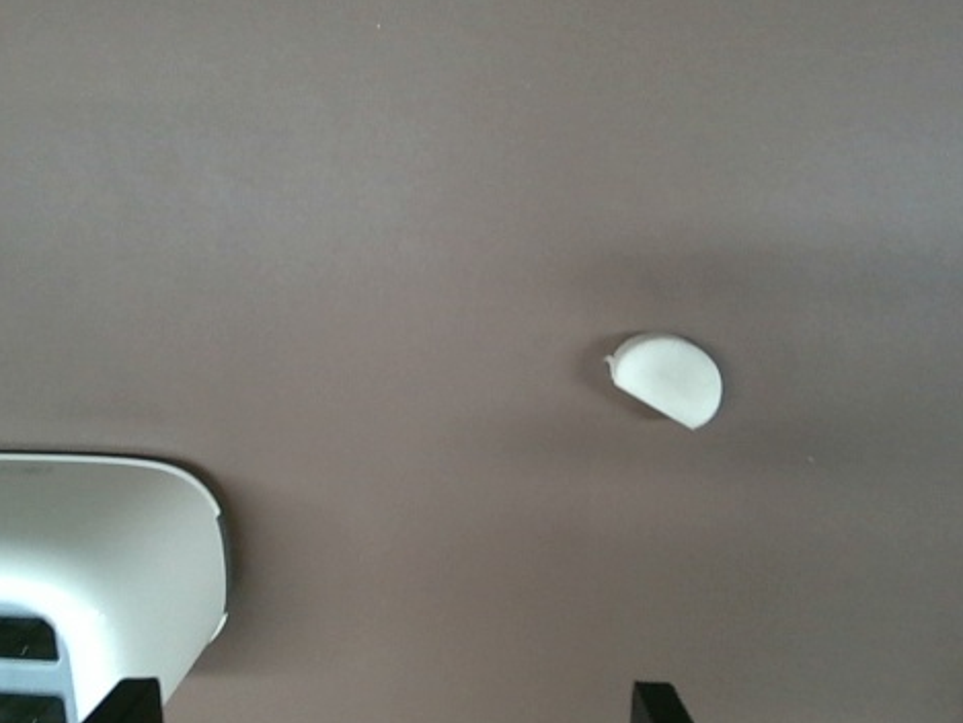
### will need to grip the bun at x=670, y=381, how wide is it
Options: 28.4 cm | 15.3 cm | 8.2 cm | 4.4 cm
4.4 cm

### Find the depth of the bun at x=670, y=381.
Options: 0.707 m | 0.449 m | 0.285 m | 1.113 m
0.449 m

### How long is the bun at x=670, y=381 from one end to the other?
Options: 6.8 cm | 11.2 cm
6.8 cm

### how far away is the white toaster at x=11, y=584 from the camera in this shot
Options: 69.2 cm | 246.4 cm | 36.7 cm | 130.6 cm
36.7 cm

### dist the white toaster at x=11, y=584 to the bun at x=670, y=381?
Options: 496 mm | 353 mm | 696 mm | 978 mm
353 mm

